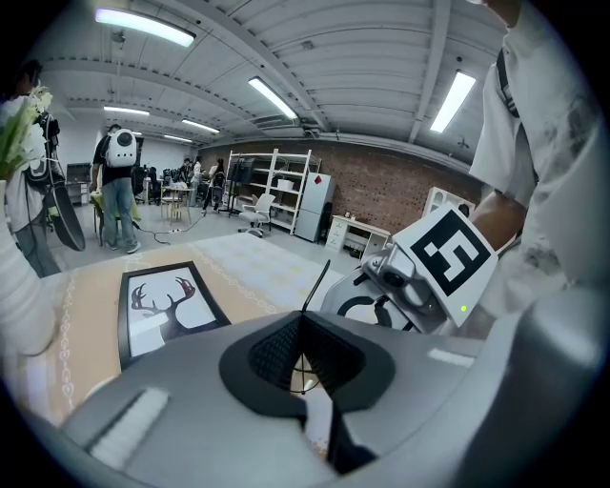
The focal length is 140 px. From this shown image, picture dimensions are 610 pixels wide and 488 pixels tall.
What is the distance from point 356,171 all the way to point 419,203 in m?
1.71

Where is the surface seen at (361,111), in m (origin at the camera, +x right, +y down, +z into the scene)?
(1.206, -2.599, 2.202)

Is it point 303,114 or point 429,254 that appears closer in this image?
point 429,254

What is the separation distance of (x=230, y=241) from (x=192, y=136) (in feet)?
22.48

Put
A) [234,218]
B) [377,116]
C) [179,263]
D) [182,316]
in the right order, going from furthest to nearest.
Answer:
[234,218]
[377,116]
[179,263]
[182,316]

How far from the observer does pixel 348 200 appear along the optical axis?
11.256 feet

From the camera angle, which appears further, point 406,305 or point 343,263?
point 343,263

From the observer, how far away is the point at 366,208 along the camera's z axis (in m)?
3.27

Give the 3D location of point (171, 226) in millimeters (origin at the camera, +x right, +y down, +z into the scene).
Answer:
(-2626, -276, 2281)

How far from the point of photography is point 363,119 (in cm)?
245.3

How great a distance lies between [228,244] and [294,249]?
7.824ft

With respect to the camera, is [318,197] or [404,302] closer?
[404,302]

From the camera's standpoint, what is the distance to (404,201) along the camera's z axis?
2883 mm

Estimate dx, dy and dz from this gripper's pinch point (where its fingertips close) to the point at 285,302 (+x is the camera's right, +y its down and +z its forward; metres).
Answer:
(-0.040, 0.068, 0.154)

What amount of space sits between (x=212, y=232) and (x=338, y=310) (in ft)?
10.05

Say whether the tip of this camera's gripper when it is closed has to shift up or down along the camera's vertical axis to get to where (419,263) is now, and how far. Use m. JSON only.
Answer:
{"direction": "up", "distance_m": 0.035}

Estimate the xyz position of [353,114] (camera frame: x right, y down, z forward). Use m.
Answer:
(1.096, -2.698, 2.404)

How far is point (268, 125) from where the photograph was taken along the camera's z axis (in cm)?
337.5

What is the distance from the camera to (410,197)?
2.82 m

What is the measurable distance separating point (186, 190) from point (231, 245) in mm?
3112

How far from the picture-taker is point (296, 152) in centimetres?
379.0

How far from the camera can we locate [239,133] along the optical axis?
13.498 ft

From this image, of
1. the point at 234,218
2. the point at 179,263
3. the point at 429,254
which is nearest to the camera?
the point at 429,254

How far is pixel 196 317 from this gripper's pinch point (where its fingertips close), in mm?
179

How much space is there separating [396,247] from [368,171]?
3.80 metres

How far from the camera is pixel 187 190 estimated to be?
2430mm

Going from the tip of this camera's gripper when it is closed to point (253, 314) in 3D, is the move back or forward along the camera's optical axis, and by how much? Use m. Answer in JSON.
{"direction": "forward", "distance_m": 0.107}
